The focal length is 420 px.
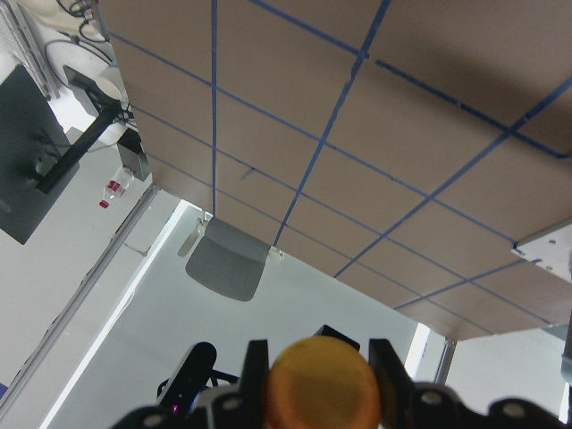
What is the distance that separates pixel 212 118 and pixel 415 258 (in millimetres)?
567

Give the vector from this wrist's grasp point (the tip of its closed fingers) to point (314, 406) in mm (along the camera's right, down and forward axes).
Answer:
(-4, 0, -35)

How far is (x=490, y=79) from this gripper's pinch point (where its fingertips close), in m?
0.486

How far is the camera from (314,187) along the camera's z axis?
0.929m

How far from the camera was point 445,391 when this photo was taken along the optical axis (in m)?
0.117

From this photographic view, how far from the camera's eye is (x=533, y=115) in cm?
53.1

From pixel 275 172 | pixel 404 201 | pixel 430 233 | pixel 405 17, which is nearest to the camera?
pixel 405 17

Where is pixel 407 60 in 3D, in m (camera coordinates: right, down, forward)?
(0.158, -0.204, 0.548)

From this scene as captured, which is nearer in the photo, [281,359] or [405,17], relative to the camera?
[281,359]

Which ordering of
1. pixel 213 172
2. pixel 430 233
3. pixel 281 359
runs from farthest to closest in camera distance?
pixel 213 172 → pixel 430 233 → pixel 281 359

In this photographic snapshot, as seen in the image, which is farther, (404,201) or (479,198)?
(404,201)

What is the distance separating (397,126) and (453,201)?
19.4 cm

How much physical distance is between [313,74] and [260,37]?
9.7cm

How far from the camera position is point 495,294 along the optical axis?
37.73 inches

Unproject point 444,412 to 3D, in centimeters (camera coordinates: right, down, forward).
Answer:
(4.0, 5.0, 10.5)

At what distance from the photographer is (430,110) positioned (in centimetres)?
59.8

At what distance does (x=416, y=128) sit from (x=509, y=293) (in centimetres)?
51.3

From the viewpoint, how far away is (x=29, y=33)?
1.167m

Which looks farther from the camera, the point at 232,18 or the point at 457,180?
the point at 457,180

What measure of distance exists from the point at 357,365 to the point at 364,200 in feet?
2.509

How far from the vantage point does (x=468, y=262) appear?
89.8 cm

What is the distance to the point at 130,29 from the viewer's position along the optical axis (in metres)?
0.756

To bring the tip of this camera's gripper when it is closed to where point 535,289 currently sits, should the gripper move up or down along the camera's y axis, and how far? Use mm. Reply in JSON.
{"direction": "down", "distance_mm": 97}

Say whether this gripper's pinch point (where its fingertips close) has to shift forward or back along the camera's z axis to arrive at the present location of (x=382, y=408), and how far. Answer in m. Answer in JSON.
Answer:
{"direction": "back", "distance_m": 0.024}

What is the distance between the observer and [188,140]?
101.0cm

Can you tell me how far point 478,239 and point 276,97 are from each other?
1.546 feet

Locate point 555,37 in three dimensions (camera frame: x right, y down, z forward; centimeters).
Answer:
(28.6, -18.9, 44.1)
